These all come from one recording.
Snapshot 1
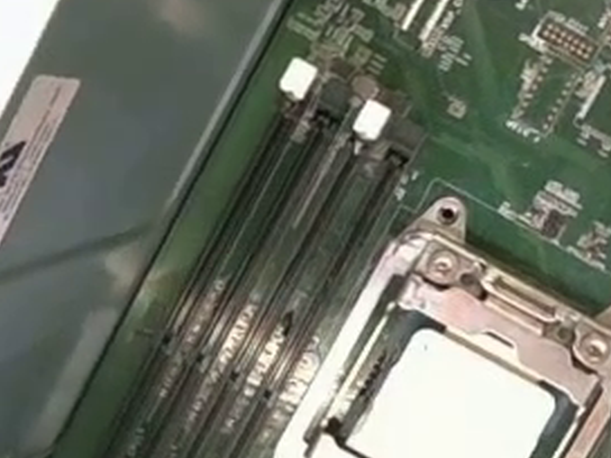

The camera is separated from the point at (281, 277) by 244 mm.
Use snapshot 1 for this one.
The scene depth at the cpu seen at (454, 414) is 236 mm.
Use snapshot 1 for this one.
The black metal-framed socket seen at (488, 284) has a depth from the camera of 234 mm.
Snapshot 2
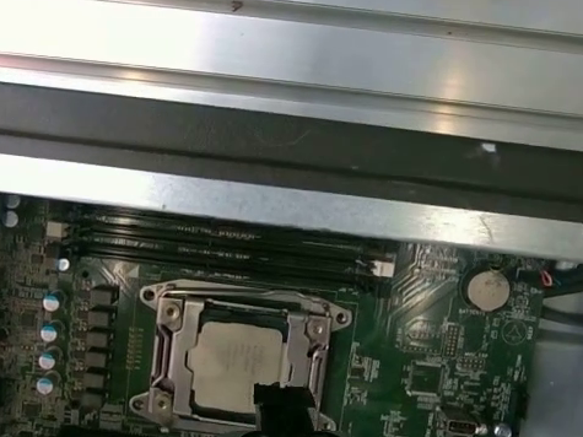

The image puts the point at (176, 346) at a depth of 231 mm.
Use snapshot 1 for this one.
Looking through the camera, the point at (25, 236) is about 158 mm away.
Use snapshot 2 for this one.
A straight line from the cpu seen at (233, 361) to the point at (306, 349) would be 35 mm long.
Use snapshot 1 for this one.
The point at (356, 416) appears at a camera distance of 242 mm.
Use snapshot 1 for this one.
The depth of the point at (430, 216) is 238 mm.
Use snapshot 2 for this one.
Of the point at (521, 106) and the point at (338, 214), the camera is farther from the point at (521, 106).
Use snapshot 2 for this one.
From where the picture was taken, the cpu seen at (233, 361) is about 232 mm away.
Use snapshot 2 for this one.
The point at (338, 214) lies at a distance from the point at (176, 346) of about 172 mm.
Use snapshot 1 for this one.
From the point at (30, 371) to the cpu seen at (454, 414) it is 106 mm.
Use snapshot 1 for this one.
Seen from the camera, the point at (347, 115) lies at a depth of 236 mm.
